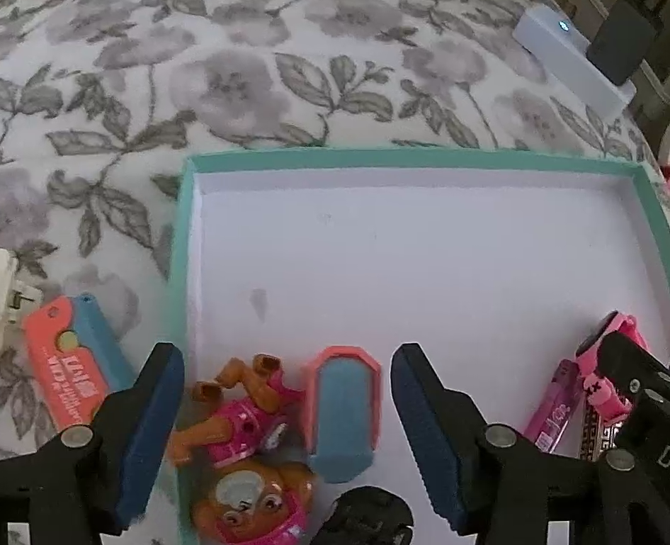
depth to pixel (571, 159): 9.1 inches
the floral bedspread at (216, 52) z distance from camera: 10.1 inches
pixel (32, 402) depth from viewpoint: 6.6 inches
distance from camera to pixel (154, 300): 7.7 inches
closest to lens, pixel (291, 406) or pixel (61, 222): pixel (291, 406)
